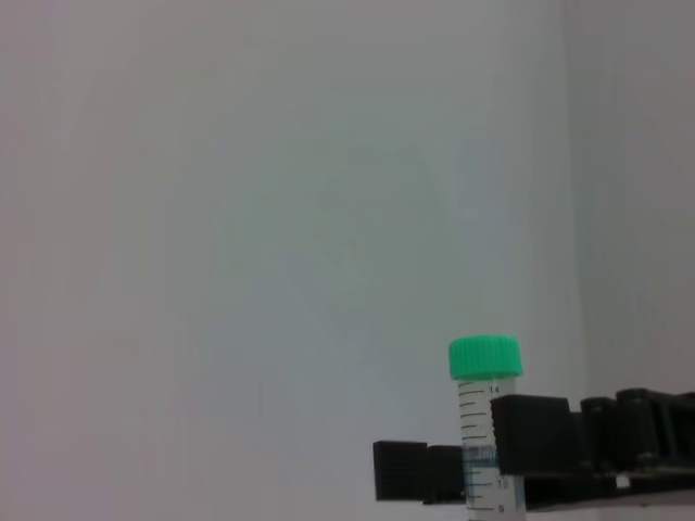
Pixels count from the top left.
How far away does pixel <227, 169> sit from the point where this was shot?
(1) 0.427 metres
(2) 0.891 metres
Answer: (1) 0.427 metres
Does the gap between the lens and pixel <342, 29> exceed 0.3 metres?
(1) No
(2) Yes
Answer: (2) Yes
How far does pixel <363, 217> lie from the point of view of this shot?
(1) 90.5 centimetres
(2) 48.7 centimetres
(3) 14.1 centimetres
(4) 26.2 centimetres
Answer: (2) 48.7 centimetres
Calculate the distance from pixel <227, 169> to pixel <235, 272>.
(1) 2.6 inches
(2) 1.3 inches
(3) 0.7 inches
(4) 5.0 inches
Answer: (1) 2.6 inches
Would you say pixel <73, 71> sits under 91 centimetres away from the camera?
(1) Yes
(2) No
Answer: (1) Yes
